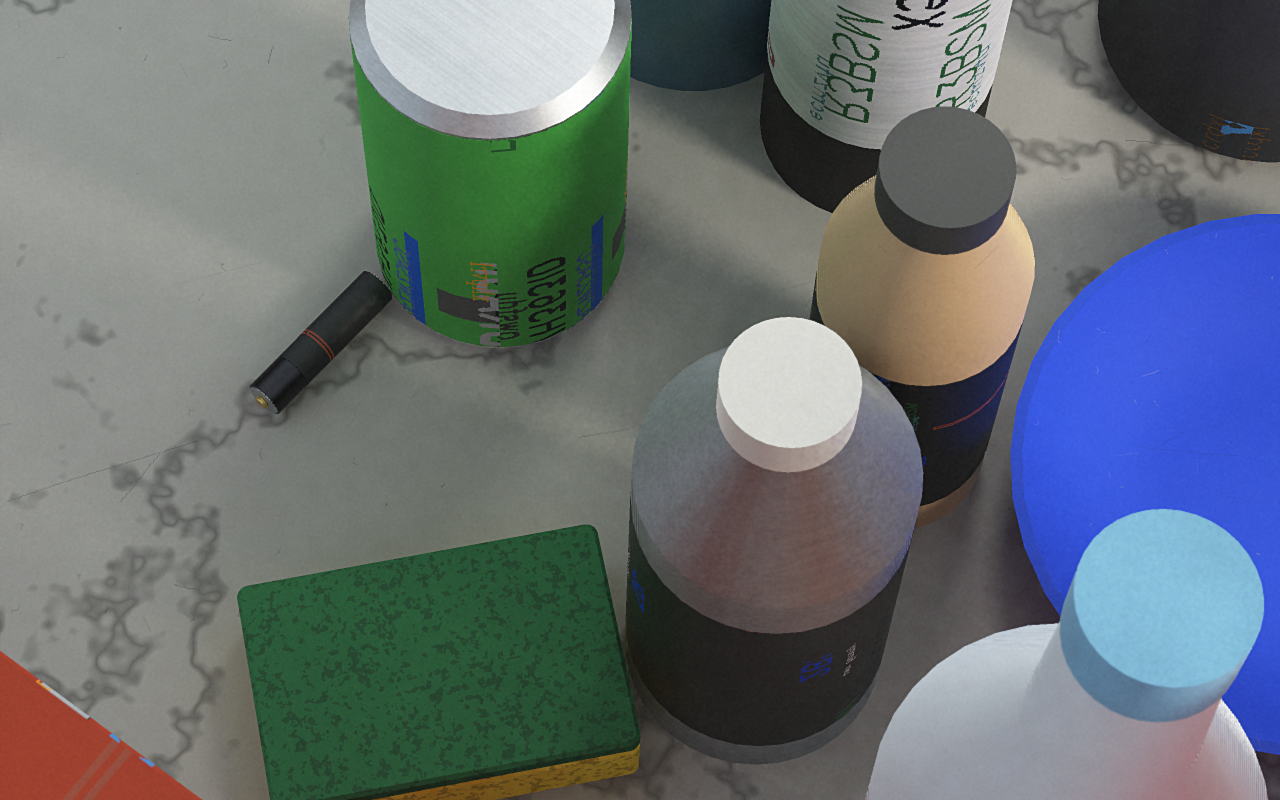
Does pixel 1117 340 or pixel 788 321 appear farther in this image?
pixel 1117 340

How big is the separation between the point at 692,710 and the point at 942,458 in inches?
3.42

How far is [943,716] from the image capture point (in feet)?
2.00

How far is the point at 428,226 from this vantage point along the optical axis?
31.87 inches

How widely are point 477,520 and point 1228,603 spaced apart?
1.162 ft

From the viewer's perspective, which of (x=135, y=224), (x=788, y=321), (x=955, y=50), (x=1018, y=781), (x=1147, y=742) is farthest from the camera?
(x=135, y=224)

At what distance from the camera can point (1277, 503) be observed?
85.0 cm

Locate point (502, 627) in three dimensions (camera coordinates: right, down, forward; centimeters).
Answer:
(-3.4, 5.6, 81.0)

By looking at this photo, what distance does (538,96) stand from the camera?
2.495 feet

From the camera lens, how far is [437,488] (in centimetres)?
85.2

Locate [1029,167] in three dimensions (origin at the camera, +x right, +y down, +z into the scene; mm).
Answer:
(105, -63, 894)

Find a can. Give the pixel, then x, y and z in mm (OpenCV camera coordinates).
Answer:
(495, 158), at (-34, -56, 769)

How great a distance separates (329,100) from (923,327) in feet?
0.73

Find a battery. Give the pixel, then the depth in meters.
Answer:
[320,342], 0.857 meters

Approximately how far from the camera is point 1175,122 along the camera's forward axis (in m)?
0.89

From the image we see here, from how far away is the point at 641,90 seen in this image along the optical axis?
901mm

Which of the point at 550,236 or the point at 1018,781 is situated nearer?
the point at 1018,781

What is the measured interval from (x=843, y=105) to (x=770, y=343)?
6.06 inches

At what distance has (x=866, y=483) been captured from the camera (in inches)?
28.14
